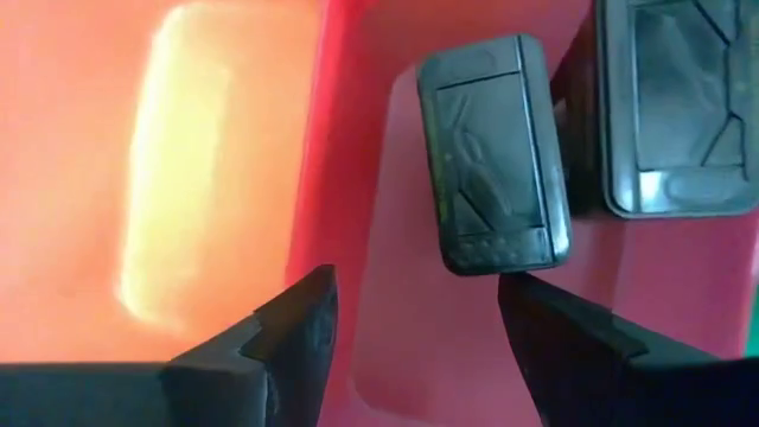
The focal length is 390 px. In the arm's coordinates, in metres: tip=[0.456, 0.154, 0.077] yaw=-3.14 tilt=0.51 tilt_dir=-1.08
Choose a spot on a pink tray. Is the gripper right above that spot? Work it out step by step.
Pink tray: at (664, 273)
Where the gripper would land: (445, 269)
Offset right in the image ≈ 0.089 m
Offset up in the image ≈ -0.001 m
Image right, in the arm's axes = (cos(yaw), sin(yaw)) = (cos(-3.14), sin(-3.14)) = (-1.000, -0.002)
Image up, in the arm's axes = (-sin(yaw), cos(yaw)) = (0.002, -1.000)
Move = offset right · image right + offset up · image up = 0.089 · (-1.000, -0.002) + (-0.001) · (0.002, -1.000) = (-0.089, 0.001) m
Goal = tip + move = (0.456, 0.154) + (-0.089, 0.001) = (0.367, 0.155) m
Distance to move = √((-0.089)² + 0.001²) = 0.089 m
Lined up (within 0.02 m)? 0.089 ≥ 0.02, so no
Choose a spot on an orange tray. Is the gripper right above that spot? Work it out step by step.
Orange tray: at (215, 153)
Where the gripper would land: (445, 269)
Offset right in the image ≈ -0.123 m
Offset up in the image ≈ 0.060 m
Image right, in the arm's axes = (cos(yaw), sin(yaw)) = (cos(-3.14), sin(-3.14)) = (-1.000, -0.002)
Image up, in the arm's axes = (-sin(yaw), cos(yaw)) = (0.002, -1.000)
Move = offset right · image right + offset up · image up = -0.123 · (-1.000, -0.002) + 0.060 · (0.002, -1.000) = (0.123, -0.060) m
Goal = tip + move = (0.456, 0.154) + (0.123, -0.060) = (0.579, 0.094) m
Distance to move = √(0.123² + (-0.060)²) = 0.137 m
Lined up (within 0.02 m)? 0.137 ≥ 0.02, so no
